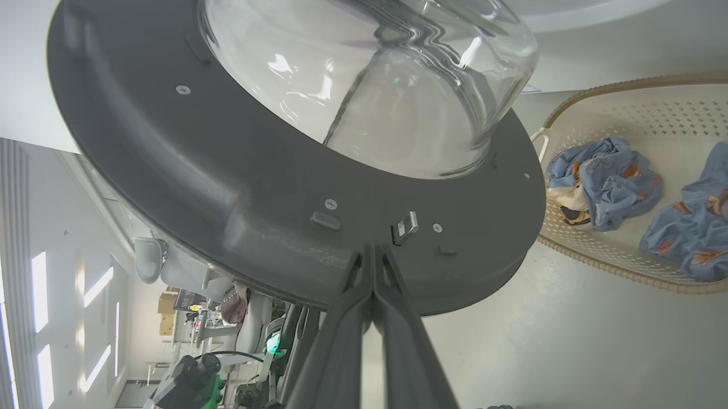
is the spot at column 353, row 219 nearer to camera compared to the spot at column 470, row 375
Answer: yes
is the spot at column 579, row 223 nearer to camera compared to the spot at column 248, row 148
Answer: no
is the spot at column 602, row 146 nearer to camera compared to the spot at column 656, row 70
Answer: no
